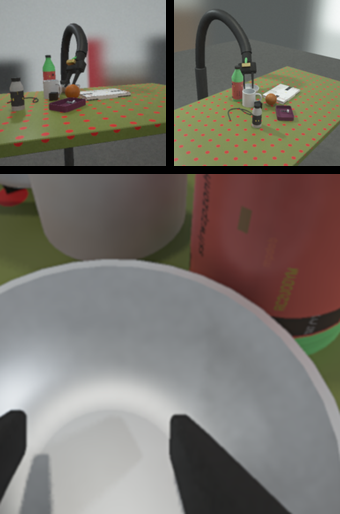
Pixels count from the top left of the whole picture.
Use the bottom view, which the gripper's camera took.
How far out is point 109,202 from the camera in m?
0.180

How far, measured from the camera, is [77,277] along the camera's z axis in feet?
0.517

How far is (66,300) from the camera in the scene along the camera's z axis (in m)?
0.162

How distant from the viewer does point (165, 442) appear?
160 millimetres

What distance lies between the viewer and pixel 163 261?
21.1cm

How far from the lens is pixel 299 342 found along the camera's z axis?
174 mm

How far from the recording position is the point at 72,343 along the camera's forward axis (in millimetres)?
169

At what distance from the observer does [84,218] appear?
18.7cm
